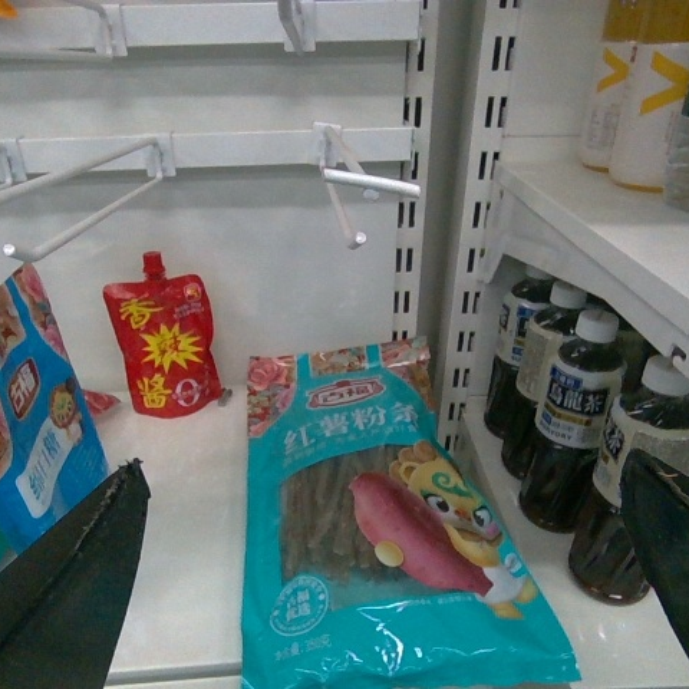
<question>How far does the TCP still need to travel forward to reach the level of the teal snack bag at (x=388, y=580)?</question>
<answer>17.2 cm</answer>
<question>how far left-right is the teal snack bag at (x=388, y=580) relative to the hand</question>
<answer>right: 3.2 cm</answer>
